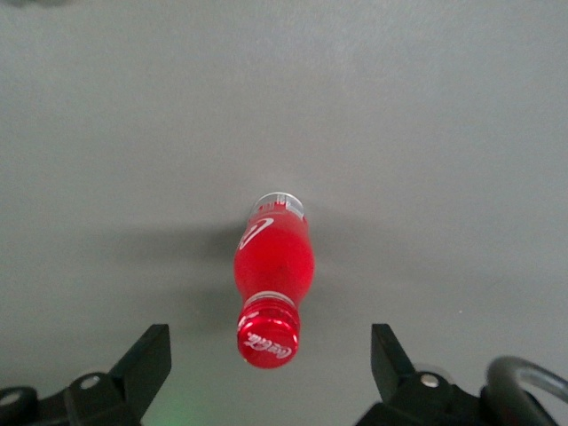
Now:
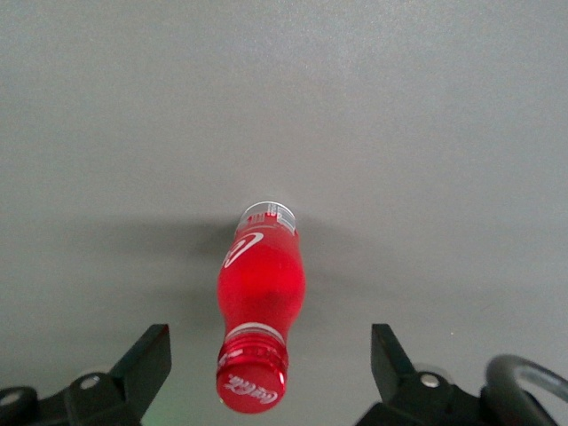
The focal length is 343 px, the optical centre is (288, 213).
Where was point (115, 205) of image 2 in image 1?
[135, 203]
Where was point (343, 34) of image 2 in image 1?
[339, 30]
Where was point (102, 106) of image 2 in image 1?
[119, 112]
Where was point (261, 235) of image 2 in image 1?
[271, 220]
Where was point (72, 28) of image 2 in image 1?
[89, 42]
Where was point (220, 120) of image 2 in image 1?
[228, 118]
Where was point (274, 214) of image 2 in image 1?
[283, 202]
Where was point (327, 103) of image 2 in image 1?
[327, 96]
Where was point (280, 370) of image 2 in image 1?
[293, 330]
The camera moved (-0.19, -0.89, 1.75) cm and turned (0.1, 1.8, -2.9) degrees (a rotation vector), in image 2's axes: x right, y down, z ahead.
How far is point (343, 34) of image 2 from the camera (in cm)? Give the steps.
Same point in image 1: (339, 30)
Lens distortion: small
Corrected for the turn = (339, 30) rotated by (-0.1, -1.8, 2.9) degrees = (337, 34)
Shift in x = 337 − 343 = -6 px, too small to triangulate
Estimated depth ≈ 26.2 cm
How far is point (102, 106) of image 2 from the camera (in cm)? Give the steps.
Same point in image 1: (119, 112)
Lens distortion: small
Corrected for the turn = (119, 112) rotated by (-0.1, -1.8, 2.9) degrees = (111, 102)
Shift in x = 111 − 102 = 9 px, too small to triangulate
Estimated depth ≈ 26.7 cm
